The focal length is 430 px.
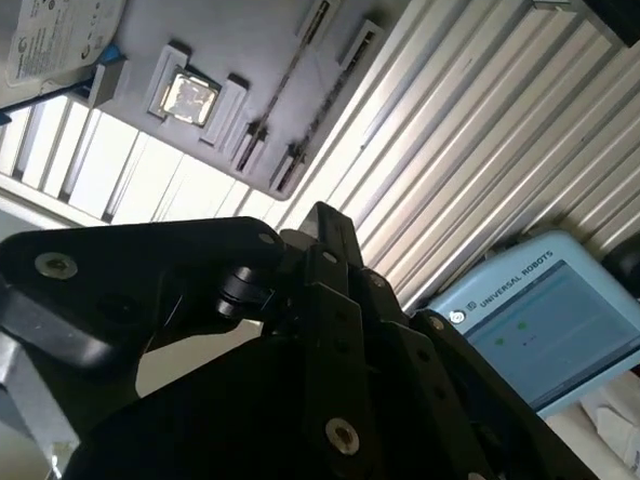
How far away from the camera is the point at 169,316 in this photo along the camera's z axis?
0.09 m

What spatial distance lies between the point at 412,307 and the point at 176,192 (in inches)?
10.23

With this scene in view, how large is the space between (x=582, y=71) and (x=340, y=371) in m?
0.36

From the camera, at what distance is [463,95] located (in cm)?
34.1

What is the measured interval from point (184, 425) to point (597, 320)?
47.2 cm

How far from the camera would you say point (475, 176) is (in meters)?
0.38

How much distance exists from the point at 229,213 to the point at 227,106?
101mm

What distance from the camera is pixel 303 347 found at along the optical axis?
8.0 centimetres

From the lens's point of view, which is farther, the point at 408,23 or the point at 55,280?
the point at 408,23

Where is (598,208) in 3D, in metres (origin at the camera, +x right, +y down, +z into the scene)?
(0.258, -0.030, 0.399)

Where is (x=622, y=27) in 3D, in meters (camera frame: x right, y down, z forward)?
(0.137, -0.096, 0.195)

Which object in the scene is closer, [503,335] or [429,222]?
[429,222]

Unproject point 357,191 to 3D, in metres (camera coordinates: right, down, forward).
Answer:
(0.033, -0.043, 0.381)

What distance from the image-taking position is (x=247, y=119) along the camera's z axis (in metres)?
0.34

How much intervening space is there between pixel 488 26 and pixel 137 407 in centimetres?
34.8

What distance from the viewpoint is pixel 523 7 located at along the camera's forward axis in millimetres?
310

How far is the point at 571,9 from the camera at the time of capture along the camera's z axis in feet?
0.89

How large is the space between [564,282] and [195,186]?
1.149 ft

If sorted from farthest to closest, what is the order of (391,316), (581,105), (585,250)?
(585,250) → (581,105) → (391,316)

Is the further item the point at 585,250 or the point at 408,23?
the point at 585,250

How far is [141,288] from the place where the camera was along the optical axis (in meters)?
0.08

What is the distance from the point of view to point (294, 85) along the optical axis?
325 mm

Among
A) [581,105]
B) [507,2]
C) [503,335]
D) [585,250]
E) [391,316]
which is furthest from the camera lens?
[503,335]
